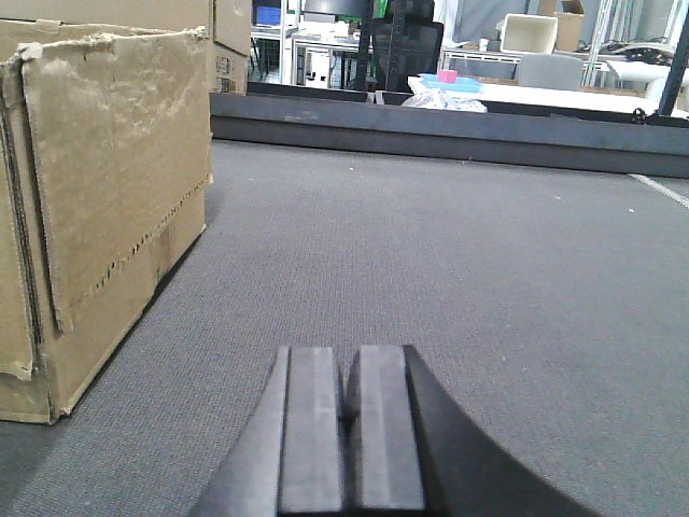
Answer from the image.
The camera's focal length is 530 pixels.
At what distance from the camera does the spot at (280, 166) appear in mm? 803
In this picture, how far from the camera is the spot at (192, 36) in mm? 447
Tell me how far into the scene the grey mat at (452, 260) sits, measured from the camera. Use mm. 537
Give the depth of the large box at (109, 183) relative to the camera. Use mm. 312
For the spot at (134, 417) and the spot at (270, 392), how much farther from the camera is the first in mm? 208
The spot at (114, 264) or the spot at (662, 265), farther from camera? spot at (662, 265)
